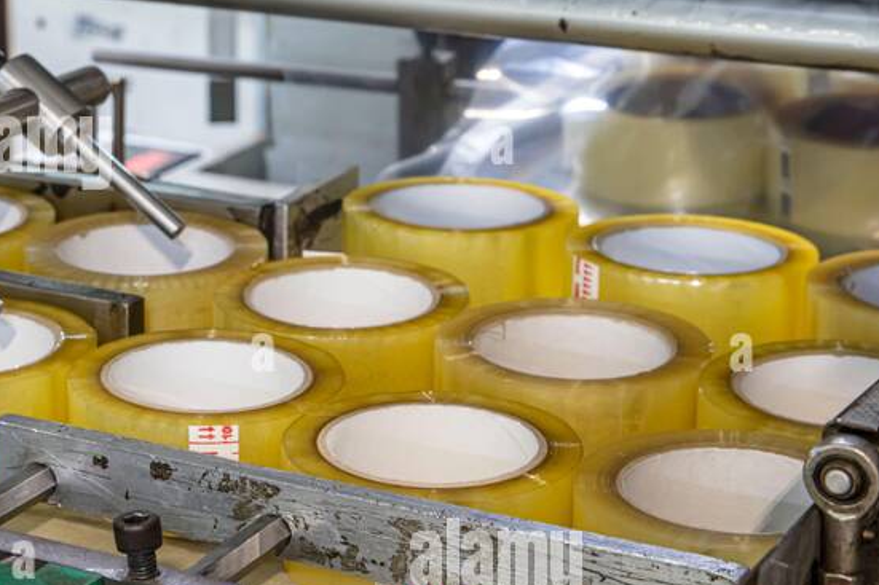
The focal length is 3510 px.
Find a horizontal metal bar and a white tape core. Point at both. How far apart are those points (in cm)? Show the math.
Horizontal metal bar: at (378, 530), depth ~ 107.2 cm
White tape core: at (433, 445), depth ~ 117.8 cm
Difference across the image ~ 3.5 cm
Depth difference = 117.8 - 107.2 = 10.6 cm
Total distance = sqrt(difference across the image**2 + depth difference**2) = sqrt(3.5**2 + 10.6**2) = 11.2 cm
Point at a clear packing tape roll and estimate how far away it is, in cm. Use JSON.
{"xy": [439, 474], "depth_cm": 115.5}
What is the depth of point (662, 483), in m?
1.13
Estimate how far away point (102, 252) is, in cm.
137.3
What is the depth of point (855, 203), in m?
1.46
